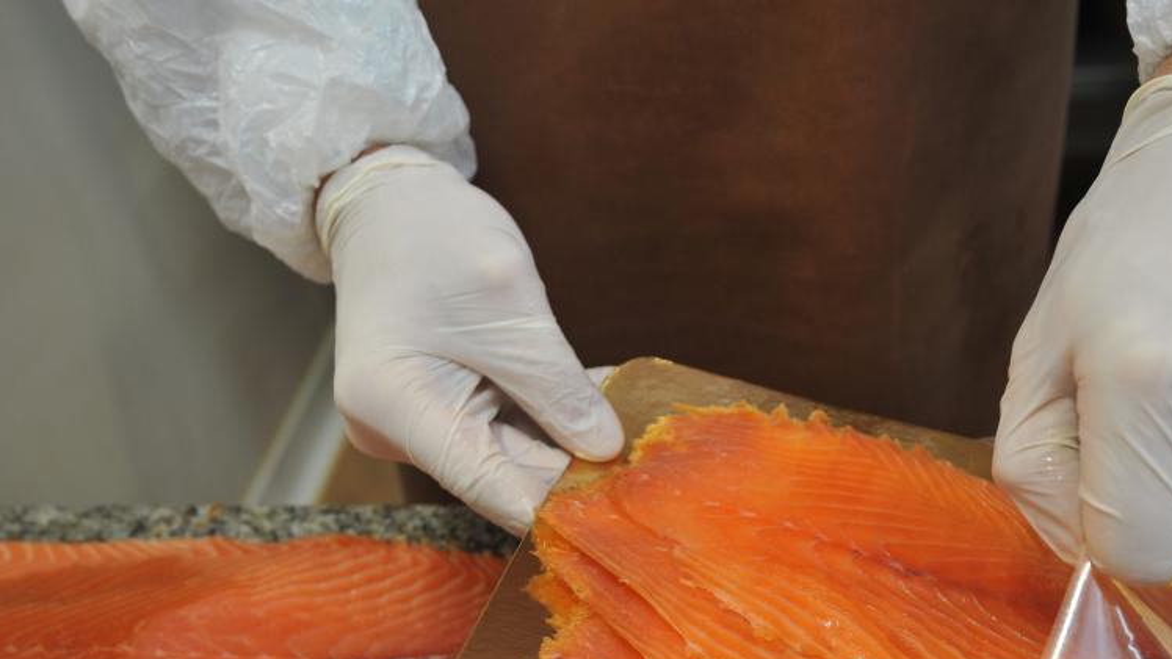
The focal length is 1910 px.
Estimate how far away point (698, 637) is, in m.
0.57
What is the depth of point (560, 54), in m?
0.69
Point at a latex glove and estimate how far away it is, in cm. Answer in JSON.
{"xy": [452, 337], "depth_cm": 63.8}
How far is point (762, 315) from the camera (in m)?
0.74
